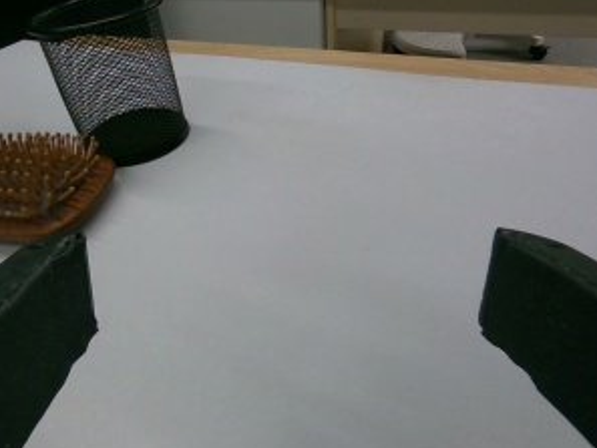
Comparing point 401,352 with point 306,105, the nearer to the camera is point 401,352.
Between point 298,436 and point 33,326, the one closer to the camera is point 33,326.
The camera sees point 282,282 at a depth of 20.8 cm.
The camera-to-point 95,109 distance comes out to 27.3 cm.
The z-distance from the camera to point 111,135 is 28.5 cm.
